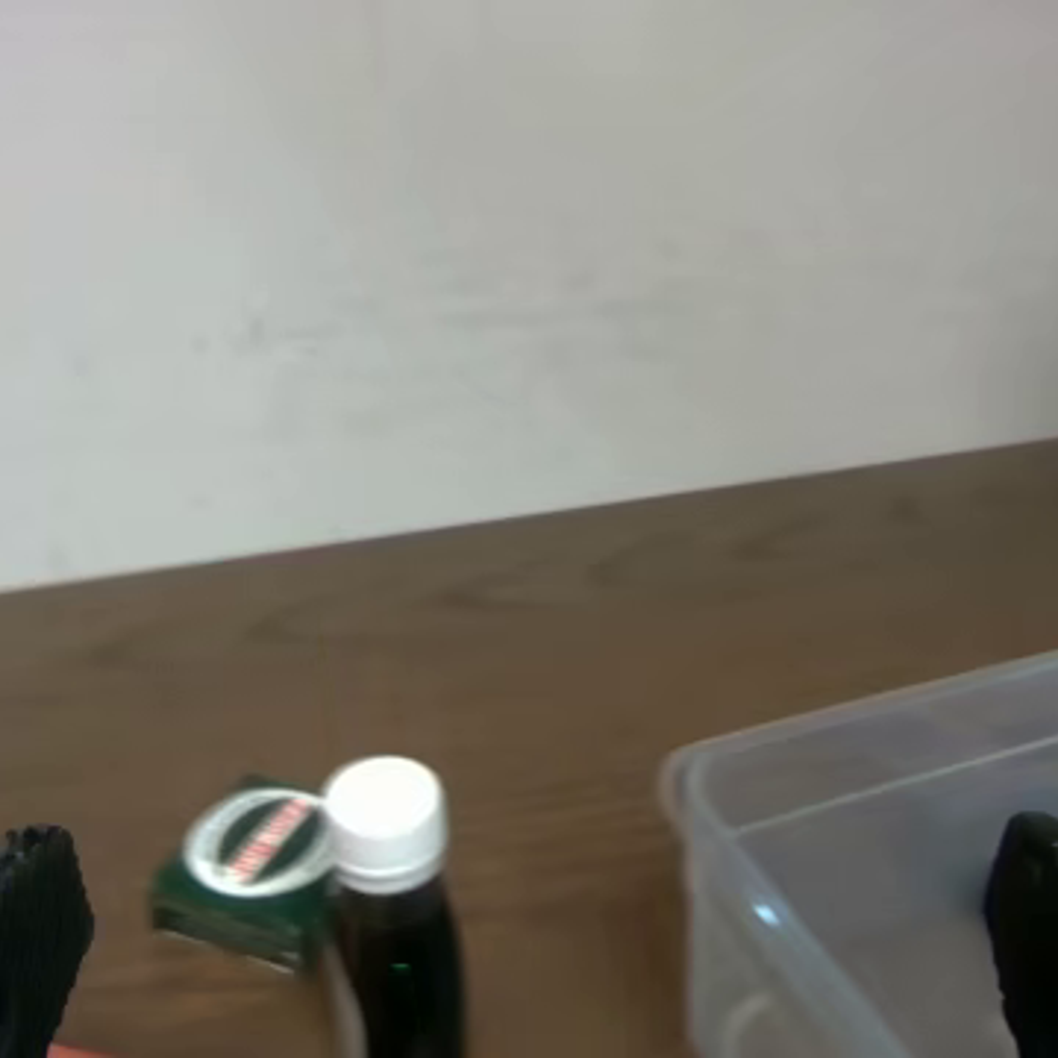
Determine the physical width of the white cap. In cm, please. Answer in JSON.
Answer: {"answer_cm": 2.7}
